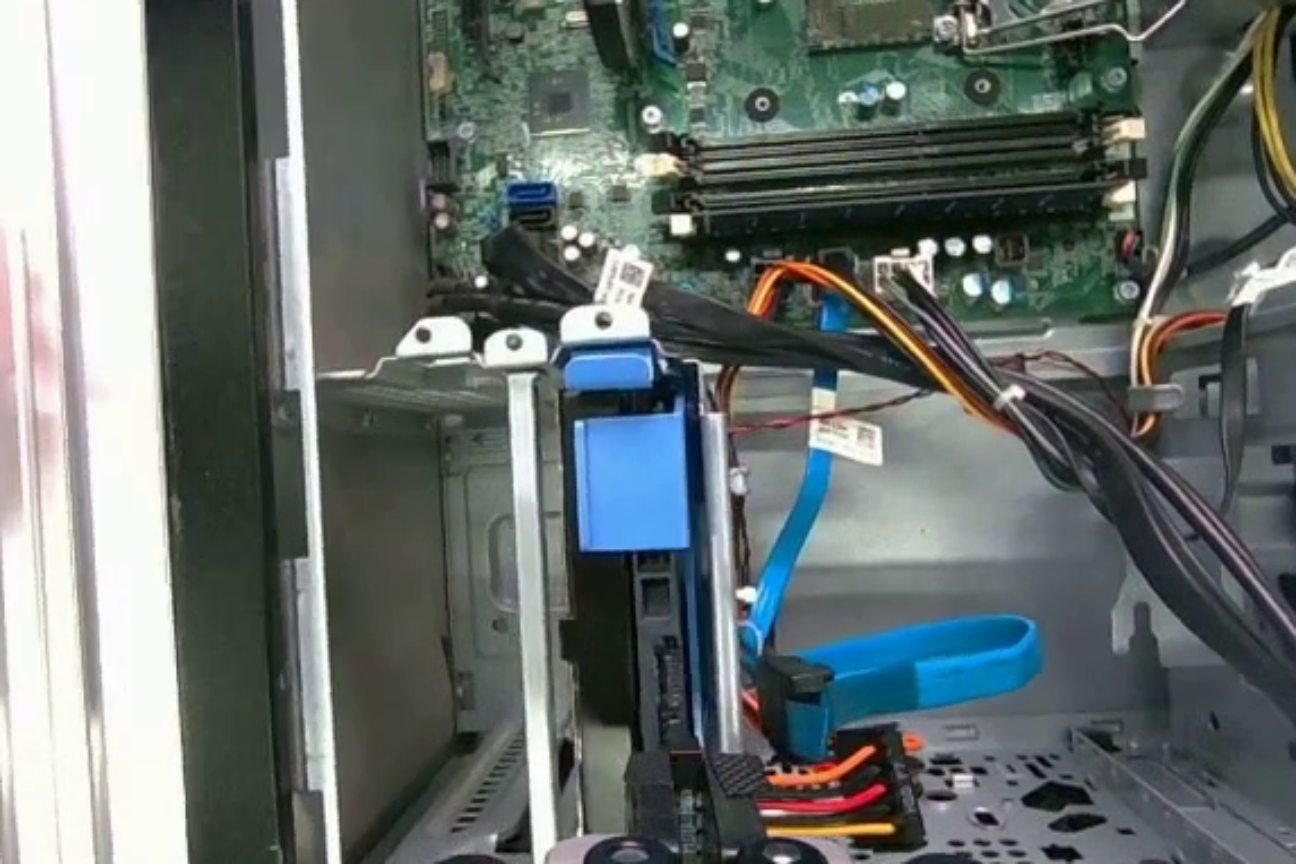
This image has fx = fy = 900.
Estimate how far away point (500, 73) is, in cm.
32.2
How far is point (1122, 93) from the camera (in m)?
0.302
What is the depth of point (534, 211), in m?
0.314
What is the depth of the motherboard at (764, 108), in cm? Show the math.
Actual size ≈ 24.5 cm
Edge pixels: (428, 108), (1134, 108)
Size in pixels = 1134 − 428 = 706 px
Distance = focal length × actual size ÷ size in pixels = 900 × 24.5 ÷ 706 = 31.2 cm
